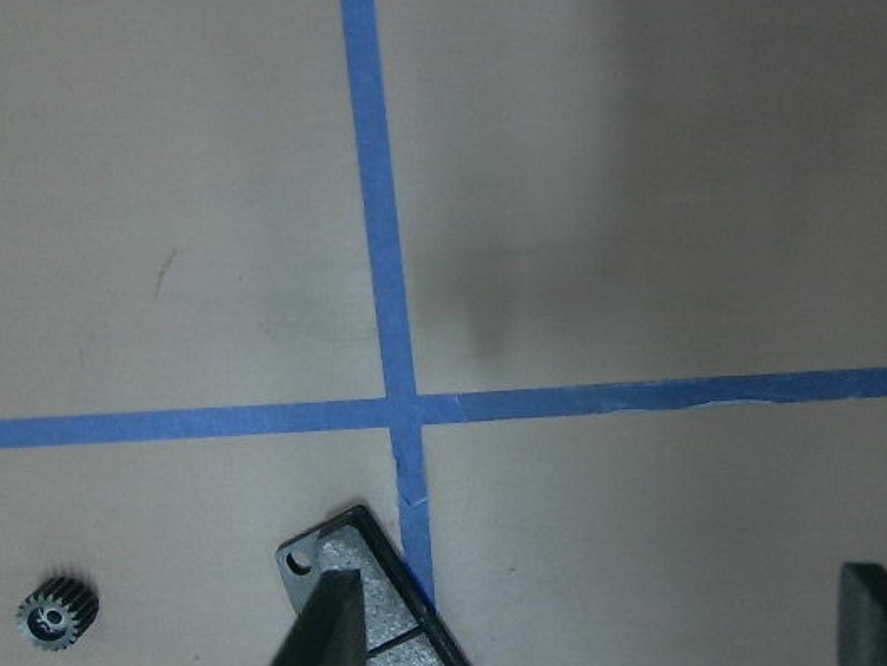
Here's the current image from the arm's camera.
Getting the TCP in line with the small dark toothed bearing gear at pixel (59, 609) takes 17.0cm to the left and 5.4cm down.
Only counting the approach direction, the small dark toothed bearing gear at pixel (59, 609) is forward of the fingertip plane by 8.8cm.
